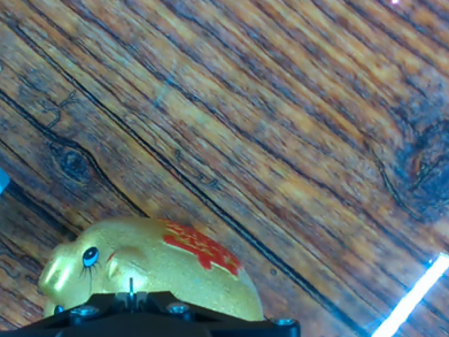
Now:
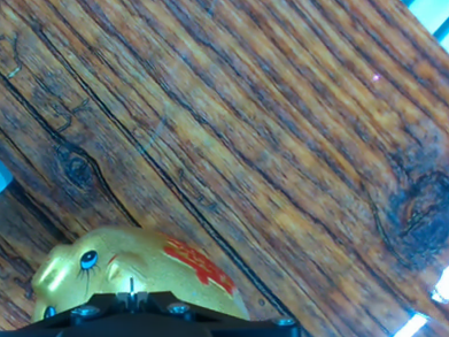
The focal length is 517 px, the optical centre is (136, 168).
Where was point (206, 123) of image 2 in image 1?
[198, 101]
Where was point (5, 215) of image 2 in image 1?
[7, 216]
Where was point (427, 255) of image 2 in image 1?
[440, 207]
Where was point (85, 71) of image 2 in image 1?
[68, 63]
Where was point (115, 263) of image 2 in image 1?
[114, 261]
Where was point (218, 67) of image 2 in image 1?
[205, 41]
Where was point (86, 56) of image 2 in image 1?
[67, 47]
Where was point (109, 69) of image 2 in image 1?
[92, 57]
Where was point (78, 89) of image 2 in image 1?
[63, 81]
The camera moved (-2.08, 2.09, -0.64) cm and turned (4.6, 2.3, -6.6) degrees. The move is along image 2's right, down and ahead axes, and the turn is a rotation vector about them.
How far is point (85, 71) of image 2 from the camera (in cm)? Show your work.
Match in image 1: (68, 63)
Lens distortion: small
Corrected for the turn = (68, 63) rotated by (-4.6, -2.3, 6.6) degrees = (58, 97)
Parallax in x = 58 - 85 = -27 px
Pixels from centre = 58 - 136 = -78 px
Depth = (focal length * move right - pixels from centre * move ahead) / parallax = (517 * (-2.08) - (-78) * (-0.64)) / (-27) = (-1075.36 - 49.92) / (-27) = -1125.28 / (-27) = 41.7 cm
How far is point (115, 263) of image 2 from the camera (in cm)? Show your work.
Match in image 1: (114, 261)
Lens distortion: small
Corrected for the turn = (114, 261) rotated by (-4.6, -2.3, 6.6) degrees = (79, 300)
Parallax in y = 300 - 263 = 37 px
Pixels from centre = 300 - 168 = 132 px
Depth = (focal length * move down - pixels from centre * move ahead) / parallax = (517 * 2.09 - 132 * (-0.64)) / 37 = (1080.53 - (-84.48)) / 37 = 1165.01 / 37 = 31.5 cm
